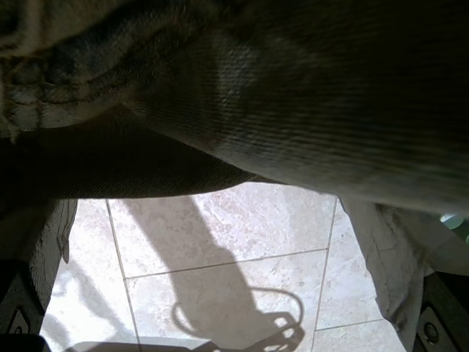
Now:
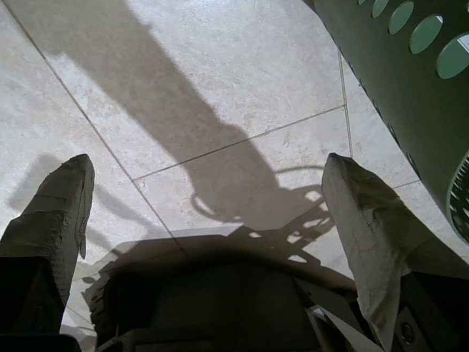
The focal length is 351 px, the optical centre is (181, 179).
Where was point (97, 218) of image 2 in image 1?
[68, 310]
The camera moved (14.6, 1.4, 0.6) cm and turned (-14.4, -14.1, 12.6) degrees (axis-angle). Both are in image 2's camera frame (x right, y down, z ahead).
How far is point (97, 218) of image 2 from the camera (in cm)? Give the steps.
Match in image 1: (68, 310)
Lens distortion: small
Corrected for the turn = (68, 310) rotated by (14.4, 14.1, -12.6) degrees = (180, 224)
Disparity in x = 180 - 97 = 83 px
Pixels from centre = 180 - 181 = -1 px
Depth = (focal length * move right - pixels from centre * move ahead) / disparity = (351 * 14.6 - (-1) * 0.6) / 83 = (5124.6 - (-0.6)) / 83 = 5125.2 / 83 = 61.7 cm
